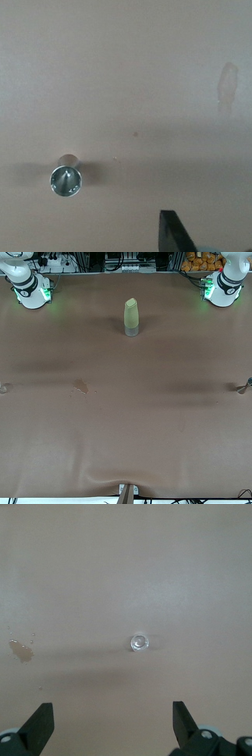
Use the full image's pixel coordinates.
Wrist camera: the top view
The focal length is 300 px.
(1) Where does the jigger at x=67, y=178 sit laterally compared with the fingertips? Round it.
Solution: 1 inch to the left.
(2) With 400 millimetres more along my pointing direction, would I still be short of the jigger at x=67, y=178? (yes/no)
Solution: No.
